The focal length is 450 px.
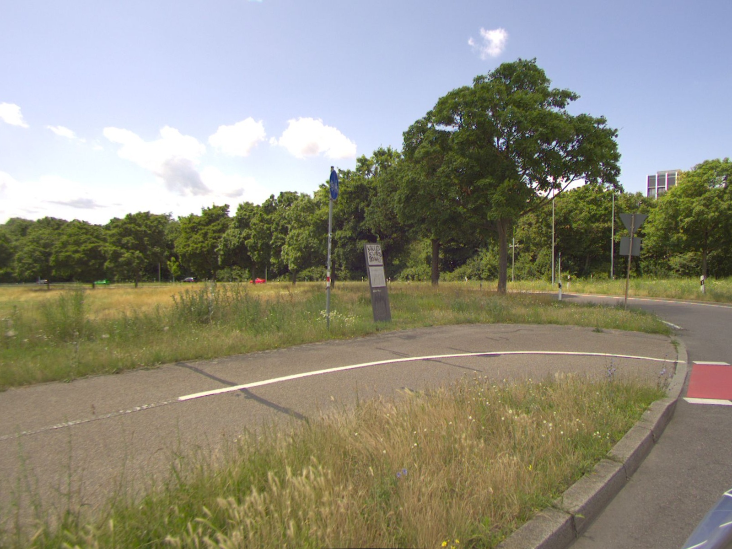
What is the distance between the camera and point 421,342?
857 centimetres

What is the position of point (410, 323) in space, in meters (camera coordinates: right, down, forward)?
(1.10, 1.17, 11.35)

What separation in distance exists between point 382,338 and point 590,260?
179ft

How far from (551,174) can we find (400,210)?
25.3 feet

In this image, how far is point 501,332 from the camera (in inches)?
403

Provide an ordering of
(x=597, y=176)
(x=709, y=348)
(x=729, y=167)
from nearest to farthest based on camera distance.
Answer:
(x=709, y=348), (x=597, y=176), (x=729, y=167)

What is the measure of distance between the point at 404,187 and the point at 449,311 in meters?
8.45

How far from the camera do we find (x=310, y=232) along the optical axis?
42.1 metres

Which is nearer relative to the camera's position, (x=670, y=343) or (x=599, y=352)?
(x=599, y=352)

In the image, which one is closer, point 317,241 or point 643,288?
point 643,288

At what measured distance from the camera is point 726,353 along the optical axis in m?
8.61

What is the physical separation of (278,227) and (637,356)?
55.3m

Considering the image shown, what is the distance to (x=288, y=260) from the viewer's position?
2041 inches

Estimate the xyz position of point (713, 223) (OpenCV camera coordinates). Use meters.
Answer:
(35.40, -5.06, 45.66)

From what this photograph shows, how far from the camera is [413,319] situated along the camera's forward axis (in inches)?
468

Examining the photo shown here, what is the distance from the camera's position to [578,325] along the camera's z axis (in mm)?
11951

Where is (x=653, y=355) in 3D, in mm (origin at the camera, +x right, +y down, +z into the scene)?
(5267, 1425, 8239)

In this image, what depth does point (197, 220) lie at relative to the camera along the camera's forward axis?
78115 mm

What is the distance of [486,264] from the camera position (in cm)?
6468

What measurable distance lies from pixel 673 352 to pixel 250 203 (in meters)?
70.1

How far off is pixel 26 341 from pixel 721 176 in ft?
185

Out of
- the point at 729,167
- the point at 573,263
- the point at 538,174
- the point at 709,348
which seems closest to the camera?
the point at 709,348

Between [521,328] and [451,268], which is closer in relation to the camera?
[521,328]
